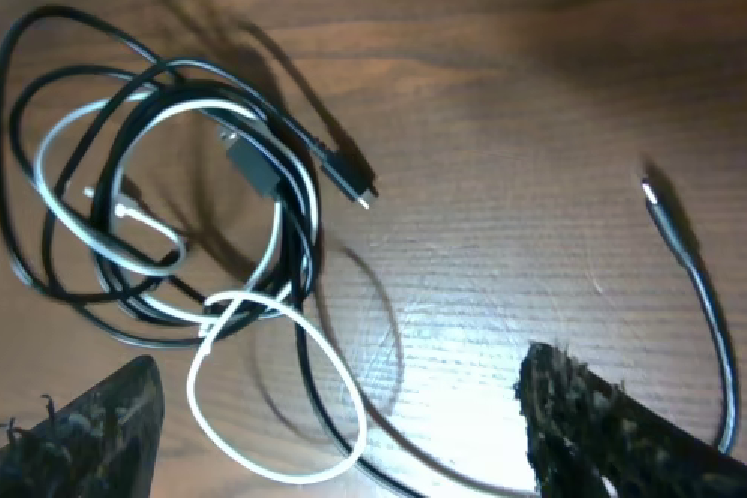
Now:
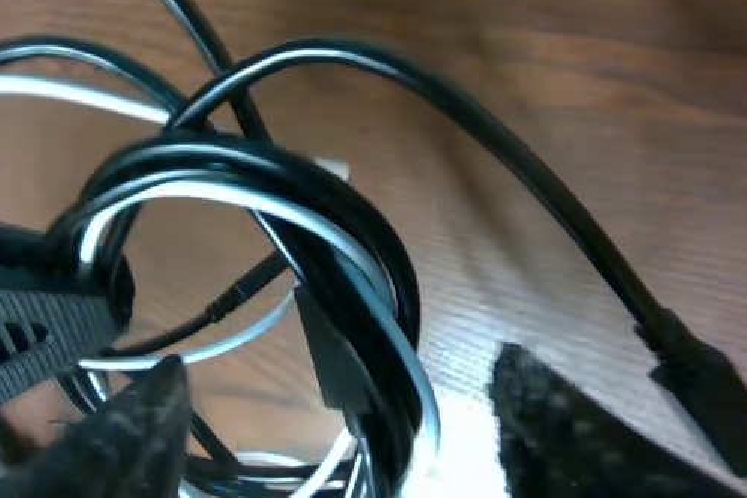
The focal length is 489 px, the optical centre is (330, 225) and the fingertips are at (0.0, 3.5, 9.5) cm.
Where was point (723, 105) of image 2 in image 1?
[468, 61]
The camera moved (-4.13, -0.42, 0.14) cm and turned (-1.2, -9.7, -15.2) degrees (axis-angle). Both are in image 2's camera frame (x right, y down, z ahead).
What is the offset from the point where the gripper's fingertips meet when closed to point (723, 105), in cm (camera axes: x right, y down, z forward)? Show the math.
In image 1: (468, 61)
Lens distortion: small
Without the rotation = (468, 61) rotated by (1.2, 9.7, 15.2) degrees = (607, 94)
Parallax in x = 607 - 723 = -116 px
Pixels from centre = 607 - 330 = 277 px
Depth = (focal length * move right - pixels from centre * move ahead) / parallax = (489 * (-4.13) - 277 * 0.14) / (-116) = (-2019.57 - 38.78) / (-116) = -2058.35 / (-116) = 17.7 cm
Right of the camera ~ 14.4 cm
Down from the camera ~ -4.4 cm
From the fingertips = (right, down, depth) - fingertips = (14.4, -4.4, 17.7) - (0.0, 3.5, 9.5) = (14.4, -7.9, 8.2) cm
Would the fingertips close on that exact spot? no
